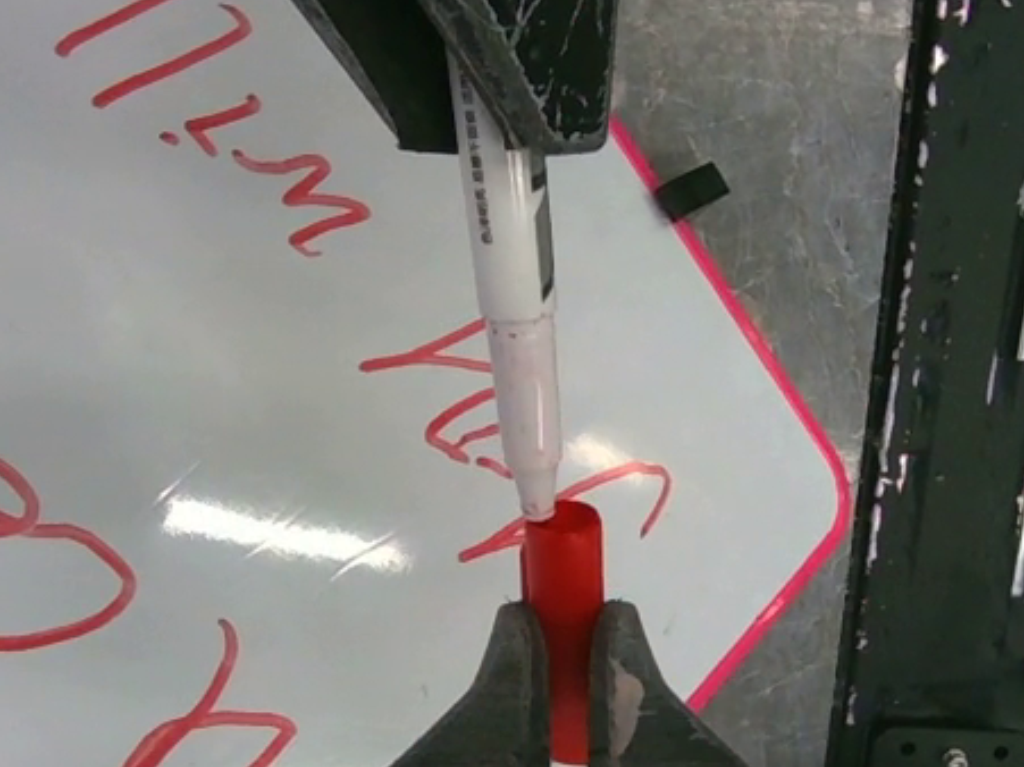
Query: If this photo were flipped upside down, would the white marker @ <502, 171> appear below the red marker @ <561, 552>?
Result: Yes.
Query: Pushing the board @ <60, 523> leftward: does that bring it nearer the image centre?
Result: No.
